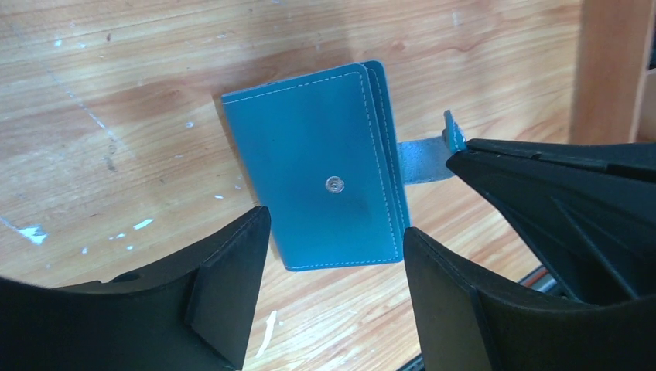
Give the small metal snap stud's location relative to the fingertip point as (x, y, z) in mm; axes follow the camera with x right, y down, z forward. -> (1, -21, 11)
